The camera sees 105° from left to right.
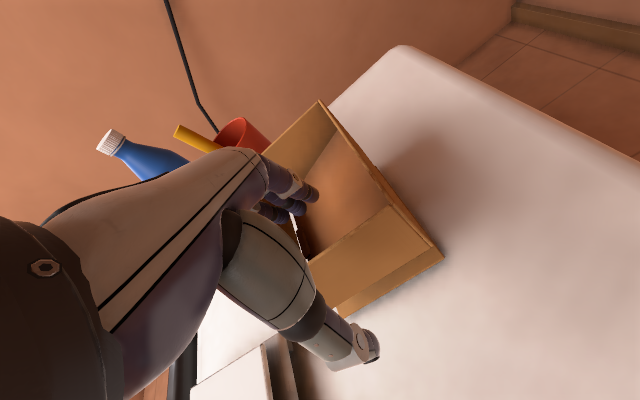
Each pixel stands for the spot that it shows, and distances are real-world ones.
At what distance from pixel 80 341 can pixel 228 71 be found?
1235 millimetres

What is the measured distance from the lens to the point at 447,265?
24.3 centimetres

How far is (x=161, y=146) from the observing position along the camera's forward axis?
47.47 inches

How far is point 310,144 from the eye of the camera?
27.8 cm

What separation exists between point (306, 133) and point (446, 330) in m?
0.231

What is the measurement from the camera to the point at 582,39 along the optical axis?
1066 millimetres

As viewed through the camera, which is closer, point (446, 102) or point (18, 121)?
point (446, 102)

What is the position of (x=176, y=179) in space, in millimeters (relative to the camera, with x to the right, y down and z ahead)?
(-45, -6, 78)

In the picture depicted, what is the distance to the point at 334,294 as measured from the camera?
217 millimetres

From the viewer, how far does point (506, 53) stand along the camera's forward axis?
1.251 meters

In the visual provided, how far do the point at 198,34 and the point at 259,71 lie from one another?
0.846 ft

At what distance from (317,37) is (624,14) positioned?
114.1 cm

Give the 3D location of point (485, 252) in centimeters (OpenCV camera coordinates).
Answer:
(15.2, 4.8, 22.9)

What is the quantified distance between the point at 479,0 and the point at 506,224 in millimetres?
1494

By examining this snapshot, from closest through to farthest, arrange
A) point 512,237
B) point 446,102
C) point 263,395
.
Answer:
1. point 512,237
2. point 263,395
3. point 446,102

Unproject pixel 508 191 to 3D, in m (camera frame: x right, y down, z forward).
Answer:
(0.181, -0.008, 0.238)

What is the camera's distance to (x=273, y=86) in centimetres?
117.2

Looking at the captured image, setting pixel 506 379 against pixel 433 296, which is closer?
pixel 506 379

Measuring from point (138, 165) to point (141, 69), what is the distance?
0.846 meters

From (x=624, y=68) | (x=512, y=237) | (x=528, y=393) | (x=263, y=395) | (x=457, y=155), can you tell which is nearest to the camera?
(x=528, y=393)

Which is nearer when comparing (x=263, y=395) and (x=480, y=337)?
(x=480, y=337)

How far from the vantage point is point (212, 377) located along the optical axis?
29.4cm

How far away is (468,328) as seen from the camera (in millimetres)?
213
